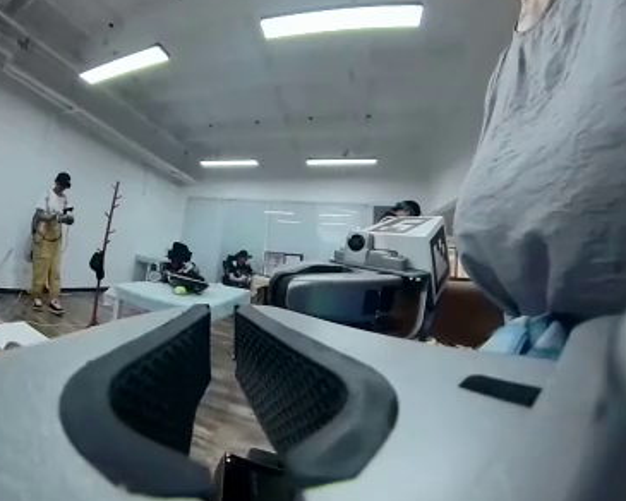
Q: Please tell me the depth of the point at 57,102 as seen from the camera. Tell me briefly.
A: Looks like 1.93 meters.
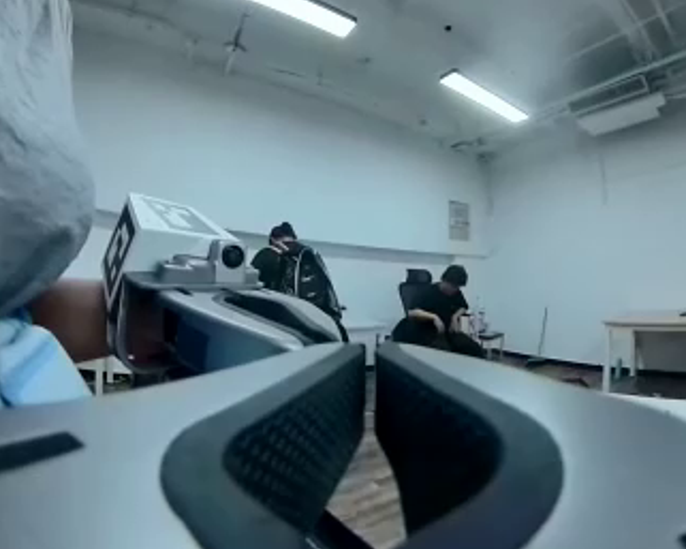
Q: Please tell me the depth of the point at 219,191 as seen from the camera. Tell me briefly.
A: Looks like 3.07 meters.
